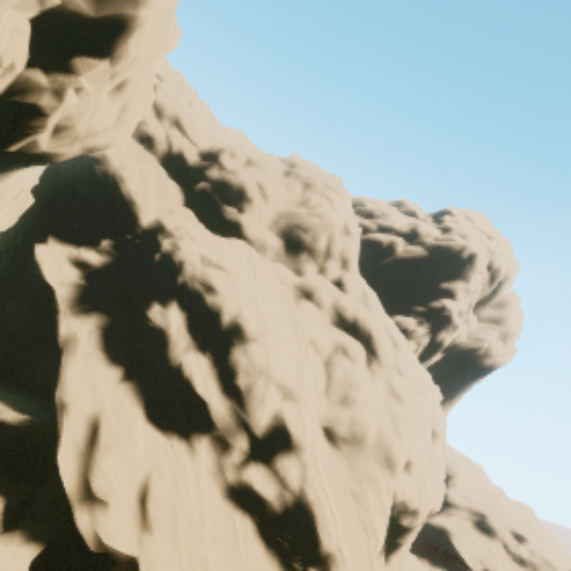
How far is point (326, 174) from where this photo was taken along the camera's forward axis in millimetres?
50582

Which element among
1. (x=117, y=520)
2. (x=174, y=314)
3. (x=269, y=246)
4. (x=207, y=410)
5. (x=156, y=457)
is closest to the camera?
(x=117, y=520)

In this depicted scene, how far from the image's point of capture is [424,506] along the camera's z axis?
36837mm

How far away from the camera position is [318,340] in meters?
36.7

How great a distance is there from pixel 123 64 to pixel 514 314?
187ft

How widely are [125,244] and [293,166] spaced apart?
16753mm

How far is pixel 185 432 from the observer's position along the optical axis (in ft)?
98.2

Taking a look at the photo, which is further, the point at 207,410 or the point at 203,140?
the point at 203,140

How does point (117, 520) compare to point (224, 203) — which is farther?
point (224, 203)

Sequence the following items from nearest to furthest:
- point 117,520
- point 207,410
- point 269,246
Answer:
point 117,520
point 207,410
point 269,246

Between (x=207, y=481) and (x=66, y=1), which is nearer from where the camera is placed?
(x=66, y=1)

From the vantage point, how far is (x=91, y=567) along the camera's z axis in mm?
24849

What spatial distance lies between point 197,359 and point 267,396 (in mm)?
3792

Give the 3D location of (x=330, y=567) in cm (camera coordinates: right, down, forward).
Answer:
(204, 1256, 2763)

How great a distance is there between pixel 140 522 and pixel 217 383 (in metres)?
7.83

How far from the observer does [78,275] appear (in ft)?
114

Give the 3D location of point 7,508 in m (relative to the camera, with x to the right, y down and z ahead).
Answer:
(-10.35, 8.50, 24.59)

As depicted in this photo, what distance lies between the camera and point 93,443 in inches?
1064

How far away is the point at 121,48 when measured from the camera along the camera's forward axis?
2240 centimetres

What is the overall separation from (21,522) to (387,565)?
2115 centimetres

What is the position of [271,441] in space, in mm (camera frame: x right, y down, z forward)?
(-609, 7694, 31239)

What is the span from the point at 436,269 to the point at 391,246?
464 cm

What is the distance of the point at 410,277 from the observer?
187 ft
